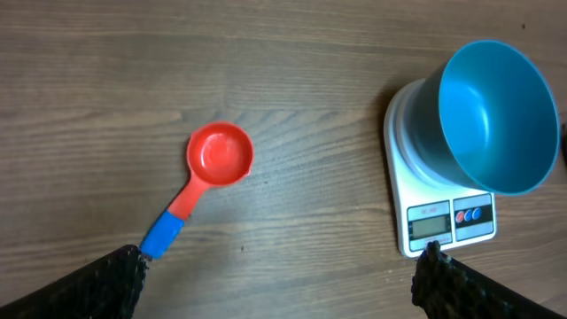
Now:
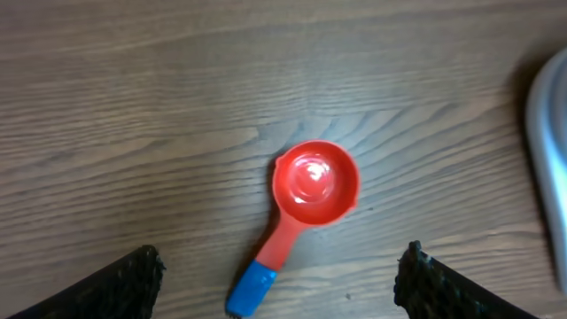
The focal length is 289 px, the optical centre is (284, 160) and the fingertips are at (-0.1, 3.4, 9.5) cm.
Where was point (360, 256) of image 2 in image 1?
[254, 218]
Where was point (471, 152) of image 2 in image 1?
[346, 148]
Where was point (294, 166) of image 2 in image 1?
[205, 140]
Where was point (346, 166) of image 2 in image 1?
[245, 143]
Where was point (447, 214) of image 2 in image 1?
[325, 192]
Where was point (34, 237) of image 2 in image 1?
out of view
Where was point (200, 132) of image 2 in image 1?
[134, 109]
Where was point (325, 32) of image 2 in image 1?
[244, 47]
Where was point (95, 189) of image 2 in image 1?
[33, 145]
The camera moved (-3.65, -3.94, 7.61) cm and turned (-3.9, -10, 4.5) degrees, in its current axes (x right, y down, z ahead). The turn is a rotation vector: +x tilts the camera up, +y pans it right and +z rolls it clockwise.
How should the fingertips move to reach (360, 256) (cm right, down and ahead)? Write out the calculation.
In image 1: (254, 218)
Lens distortion: small
Without the rotation = (254, 218) rotated by (3.9, 10, -4.5) degrees = (308, 198)
Disparity in y = 198 − 256 = -58 px
Pixels from centre = 198 − 160 = 38 px
Depth = (focal length × move down − pixels from centre × move ahead) / disparity = (289 × (-3.94) − 38 × 7.61) / (-58) = (-1138.66 − 289.18) / (-58) = -1427.84 / (-58) = 24.6 cm
Right of the camera = (x − centre x) × depth / focal length = (360 − 284) × 24.6 / 289 = 6.5 cm
Down from the camera = (y − centre y) × depth / focal length = (256 − 160) × 24.6 / 289 = 8.2 cm
Offset = (right, down, depth) − fingertips = (6.5, 8.2, 24.6) − (-0.1, 3.4, 9.5) = (6.6, 4.8, 15.1) cm
Between the fingers? no
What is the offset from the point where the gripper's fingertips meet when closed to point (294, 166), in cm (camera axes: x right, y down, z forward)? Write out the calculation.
In image 1: (205, 140)
Lens distortion: small
Without the rotation = (205, 140) rotated by (3.9, 10, -4.5) degrees = (255, 125)
Disparity in y = 125 − 166 = -41 px
Pixels from centre = 125 − 160 = -35 px
Depth = (focal length × move down − pixels from centre × move ahead) / disparity = (289 × (-3.94) − (-35) × 7.61) / (-41) = (-1138.66 − (-266.35)) / (-41) = -872.31 / (-41) = 21.3 cm
Right of the camera = (x − centre x) × depth / focal length = (294 − 284) × 21.3 / 289 = 0.7 cm
Down from the camera = (y − centre y) × depth / focal length = (166 − 160) × 21.3 / 289 = 0.4 cm
Offset = (right, down, depth) − fingertips = (0.7, 0.4, 21.3) − (-0.1, 3.4, 9.5) = (0.8, -3.0, 11.8) cm
Between the fingers? no
